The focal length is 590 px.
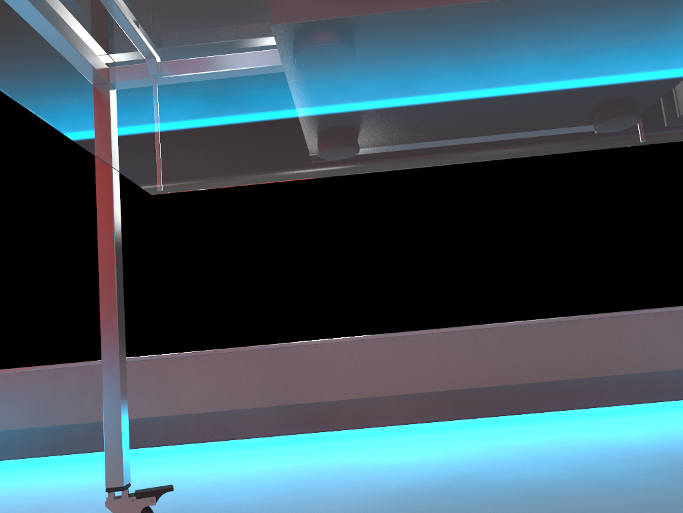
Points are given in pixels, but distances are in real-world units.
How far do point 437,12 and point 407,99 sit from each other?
0.52ft

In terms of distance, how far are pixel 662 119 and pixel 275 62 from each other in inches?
20.3

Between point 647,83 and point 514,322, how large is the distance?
0.94 m

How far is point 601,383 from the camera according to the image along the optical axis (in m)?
1.65

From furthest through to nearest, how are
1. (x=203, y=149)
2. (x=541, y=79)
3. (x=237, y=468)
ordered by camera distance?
1. (x=237, y=468)
2. (x=203, y=149)
3. (x=541, y=79)

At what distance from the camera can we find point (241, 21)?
1.43 feet

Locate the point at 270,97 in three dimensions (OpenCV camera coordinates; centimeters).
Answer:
(-7, -15, 57)

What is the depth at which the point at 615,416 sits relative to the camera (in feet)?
4.79

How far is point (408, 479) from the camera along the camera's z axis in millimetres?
1006

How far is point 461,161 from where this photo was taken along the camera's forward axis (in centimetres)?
84

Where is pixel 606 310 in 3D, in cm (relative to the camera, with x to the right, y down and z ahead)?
(101, 21, 226)

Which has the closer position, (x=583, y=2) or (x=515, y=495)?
(x=583, y=2)

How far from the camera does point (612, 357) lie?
4.80ft

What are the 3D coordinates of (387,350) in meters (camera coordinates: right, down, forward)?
(0.12, 0.24, 1.49)

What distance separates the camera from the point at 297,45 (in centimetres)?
48

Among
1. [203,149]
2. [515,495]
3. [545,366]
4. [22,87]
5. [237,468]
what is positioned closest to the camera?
[22,87]

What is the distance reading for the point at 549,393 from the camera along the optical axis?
1.65 m

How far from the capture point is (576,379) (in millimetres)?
1653

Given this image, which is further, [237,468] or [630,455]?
[237,468]

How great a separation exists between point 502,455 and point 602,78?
77 cm

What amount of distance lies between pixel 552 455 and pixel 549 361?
16.5 inches

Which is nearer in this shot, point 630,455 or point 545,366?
point 630,455

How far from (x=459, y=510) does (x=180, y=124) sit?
0.61m
